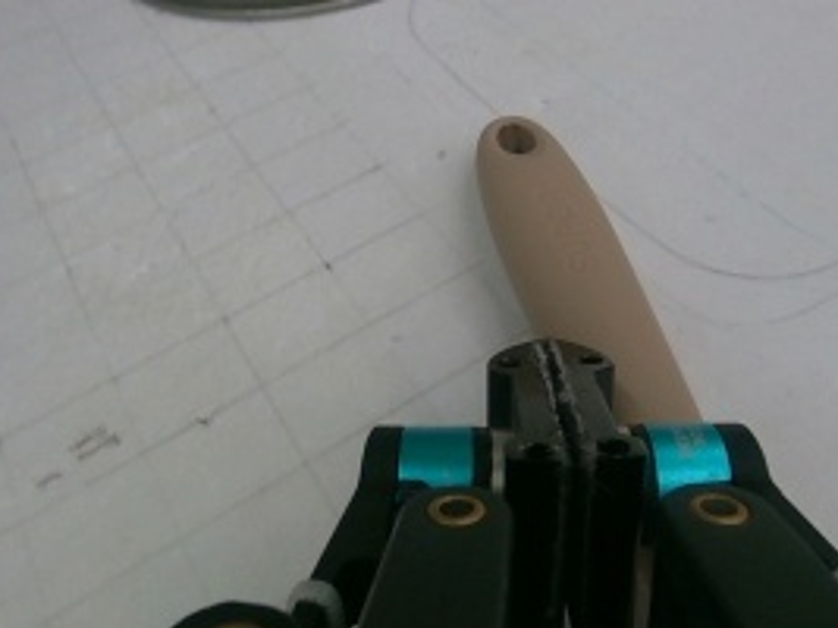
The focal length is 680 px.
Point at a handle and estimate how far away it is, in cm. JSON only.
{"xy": [563, 259], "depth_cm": 11.8}
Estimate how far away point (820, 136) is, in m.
0.154
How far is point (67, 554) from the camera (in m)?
0.114
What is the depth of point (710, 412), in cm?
11.9
